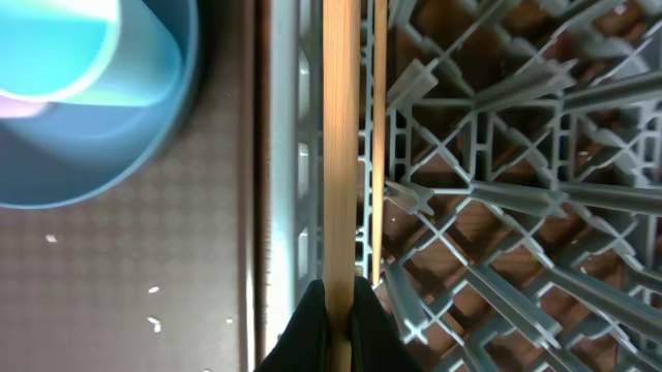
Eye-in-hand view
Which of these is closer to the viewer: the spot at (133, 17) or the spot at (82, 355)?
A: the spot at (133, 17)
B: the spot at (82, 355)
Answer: A
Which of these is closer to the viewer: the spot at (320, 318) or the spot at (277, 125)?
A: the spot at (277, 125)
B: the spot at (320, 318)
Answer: B
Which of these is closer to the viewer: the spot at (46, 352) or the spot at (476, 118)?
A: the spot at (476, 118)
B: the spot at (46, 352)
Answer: A
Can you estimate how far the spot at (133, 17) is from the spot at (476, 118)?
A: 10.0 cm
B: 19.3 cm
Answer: B
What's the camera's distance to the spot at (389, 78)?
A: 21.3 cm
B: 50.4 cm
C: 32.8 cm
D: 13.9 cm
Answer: A
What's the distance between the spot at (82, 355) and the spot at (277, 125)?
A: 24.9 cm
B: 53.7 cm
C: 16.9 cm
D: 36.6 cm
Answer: A
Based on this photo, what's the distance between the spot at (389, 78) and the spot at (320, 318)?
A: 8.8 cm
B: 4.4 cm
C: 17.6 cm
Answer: C
